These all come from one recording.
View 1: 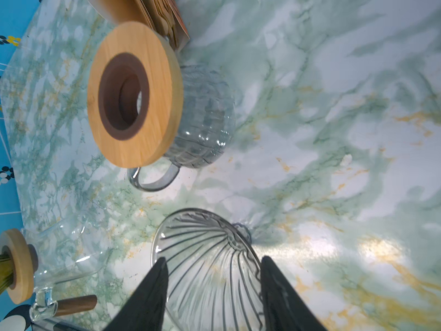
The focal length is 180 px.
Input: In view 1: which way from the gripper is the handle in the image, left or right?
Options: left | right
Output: left
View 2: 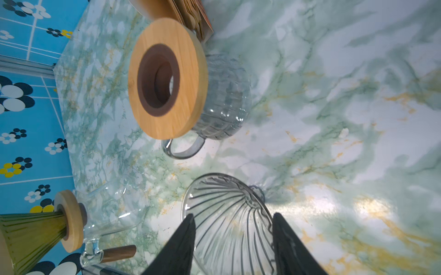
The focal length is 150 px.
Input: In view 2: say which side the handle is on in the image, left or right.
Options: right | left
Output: left
